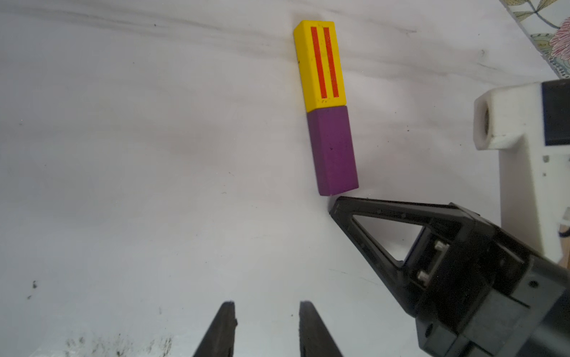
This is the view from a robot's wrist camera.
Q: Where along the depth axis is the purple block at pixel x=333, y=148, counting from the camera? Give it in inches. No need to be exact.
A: 7 in.
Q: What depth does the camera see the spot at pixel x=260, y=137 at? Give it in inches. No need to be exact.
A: 7 in.
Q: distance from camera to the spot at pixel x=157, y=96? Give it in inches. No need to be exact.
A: 5 in.
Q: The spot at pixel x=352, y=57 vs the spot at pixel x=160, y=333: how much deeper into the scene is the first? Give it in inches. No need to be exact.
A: 3 in.
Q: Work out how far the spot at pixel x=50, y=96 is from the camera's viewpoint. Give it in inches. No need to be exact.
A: 5 in.
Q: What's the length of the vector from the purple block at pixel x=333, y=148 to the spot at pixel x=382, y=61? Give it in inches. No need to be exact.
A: 4 in.
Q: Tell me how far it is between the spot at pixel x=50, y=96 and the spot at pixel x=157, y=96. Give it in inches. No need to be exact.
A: 2 in.
